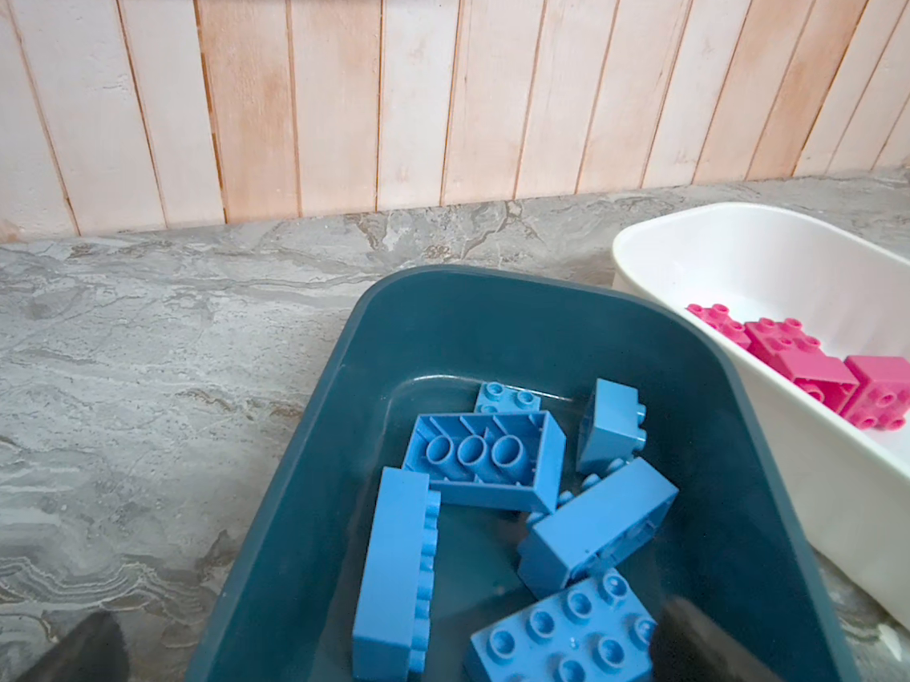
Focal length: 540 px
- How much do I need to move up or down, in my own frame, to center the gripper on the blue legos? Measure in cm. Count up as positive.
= -8.4
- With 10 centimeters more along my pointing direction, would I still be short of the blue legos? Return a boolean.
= False
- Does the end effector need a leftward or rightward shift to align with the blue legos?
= right
